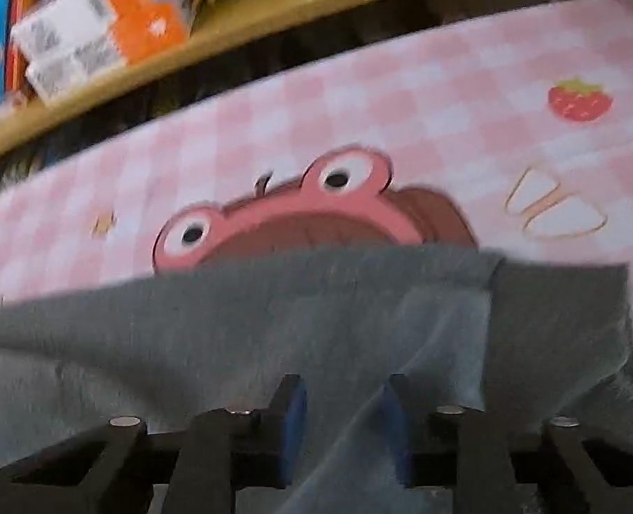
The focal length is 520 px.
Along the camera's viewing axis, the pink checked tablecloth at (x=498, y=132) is 0.265 m out.
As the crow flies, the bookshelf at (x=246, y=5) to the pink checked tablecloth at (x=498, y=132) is 0.238 m.
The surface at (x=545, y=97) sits 0.271 m from the camera.
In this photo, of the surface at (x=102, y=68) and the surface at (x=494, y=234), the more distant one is the surface at (x=102, y=68).
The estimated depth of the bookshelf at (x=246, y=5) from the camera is 0.385 m.
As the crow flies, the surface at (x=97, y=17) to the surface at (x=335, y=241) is 0.272 m.
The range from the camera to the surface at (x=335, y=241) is 0.253 m.
